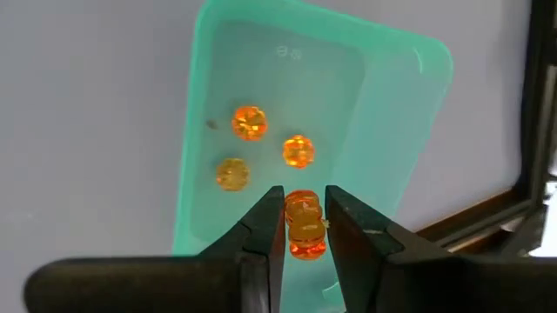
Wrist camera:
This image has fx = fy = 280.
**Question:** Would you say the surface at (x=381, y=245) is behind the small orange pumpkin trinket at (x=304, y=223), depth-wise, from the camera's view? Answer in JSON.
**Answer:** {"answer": false}

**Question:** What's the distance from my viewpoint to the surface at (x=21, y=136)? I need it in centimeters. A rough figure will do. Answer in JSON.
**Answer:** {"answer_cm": 16}

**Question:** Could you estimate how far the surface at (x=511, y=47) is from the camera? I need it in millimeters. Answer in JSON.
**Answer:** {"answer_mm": 220}

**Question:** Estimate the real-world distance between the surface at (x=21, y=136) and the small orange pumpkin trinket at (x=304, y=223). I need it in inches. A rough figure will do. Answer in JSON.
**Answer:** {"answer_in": 7}

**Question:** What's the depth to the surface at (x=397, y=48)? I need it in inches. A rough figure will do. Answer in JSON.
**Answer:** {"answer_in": 8}

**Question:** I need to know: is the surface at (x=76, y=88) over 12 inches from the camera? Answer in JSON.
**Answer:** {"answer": false}

